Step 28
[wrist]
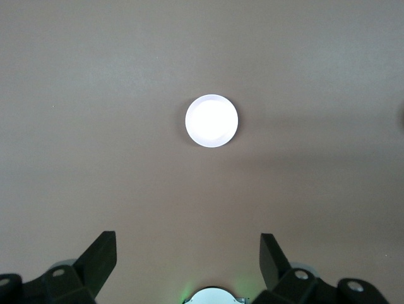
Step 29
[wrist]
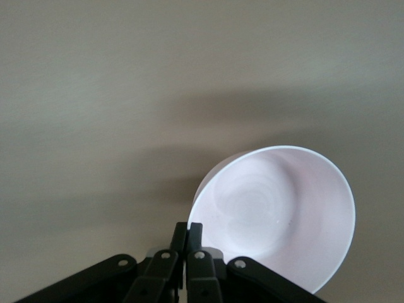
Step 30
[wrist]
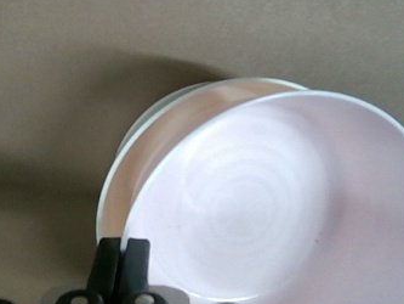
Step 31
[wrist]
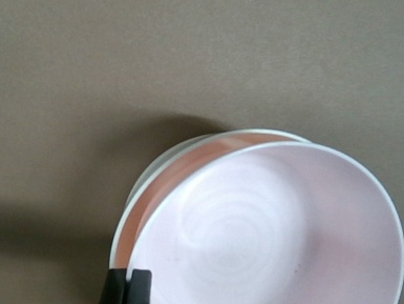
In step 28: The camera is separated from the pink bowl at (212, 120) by 59.3 centimeters.
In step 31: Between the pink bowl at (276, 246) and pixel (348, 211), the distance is 4.1 centimeters.
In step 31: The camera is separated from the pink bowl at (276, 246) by 21.4 centimeters.
